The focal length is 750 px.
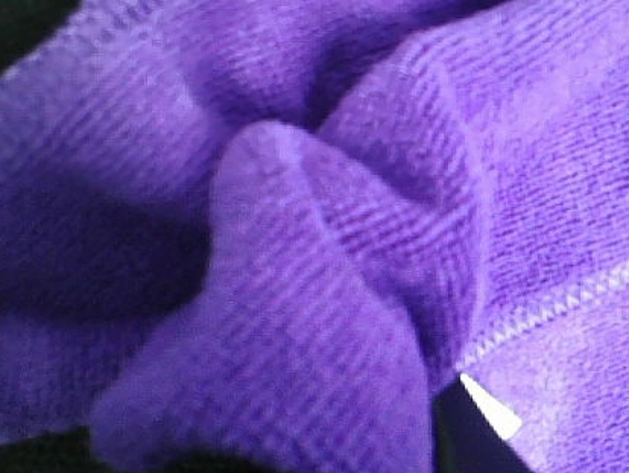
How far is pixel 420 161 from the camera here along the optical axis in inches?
3.76

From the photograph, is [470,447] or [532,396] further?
[532,396]

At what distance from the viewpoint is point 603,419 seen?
0.467ft

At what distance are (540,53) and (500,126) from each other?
0.012 metres

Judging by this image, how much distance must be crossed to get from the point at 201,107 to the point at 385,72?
0.025 meters

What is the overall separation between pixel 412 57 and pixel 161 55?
0.107ft

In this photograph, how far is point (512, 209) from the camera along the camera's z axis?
4.41 inches

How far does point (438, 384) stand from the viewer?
9.9 centimetres

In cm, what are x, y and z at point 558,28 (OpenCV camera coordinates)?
(3.6, -3.0, 10.7)

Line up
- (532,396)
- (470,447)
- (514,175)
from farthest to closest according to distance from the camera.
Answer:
(532,396)
(514,175)
(470,447)

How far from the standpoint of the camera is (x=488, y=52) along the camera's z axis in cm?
10.2

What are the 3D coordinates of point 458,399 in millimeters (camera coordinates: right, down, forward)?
(19, 21, 98)

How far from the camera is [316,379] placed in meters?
0.077

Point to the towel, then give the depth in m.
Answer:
[581,183], 0.114 m

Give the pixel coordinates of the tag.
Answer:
[493,411]

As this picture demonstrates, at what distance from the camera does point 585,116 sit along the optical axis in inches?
4.47

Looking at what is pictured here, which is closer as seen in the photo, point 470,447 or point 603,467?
point 470,447

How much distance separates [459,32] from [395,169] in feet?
0.074

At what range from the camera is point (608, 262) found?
0.378ft
